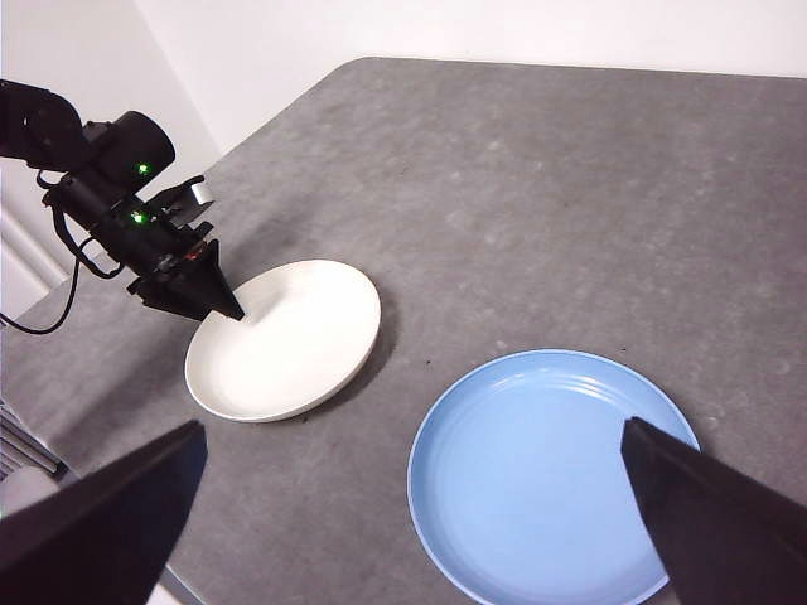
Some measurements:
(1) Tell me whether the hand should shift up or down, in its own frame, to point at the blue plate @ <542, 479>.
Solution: Down.
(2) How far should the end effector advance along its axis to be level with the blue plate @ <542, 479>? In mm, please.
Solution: 229 millimeters.
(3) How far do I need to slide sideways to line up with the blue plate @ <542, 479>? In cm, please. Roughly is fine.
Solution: Right: 9 centimeters.
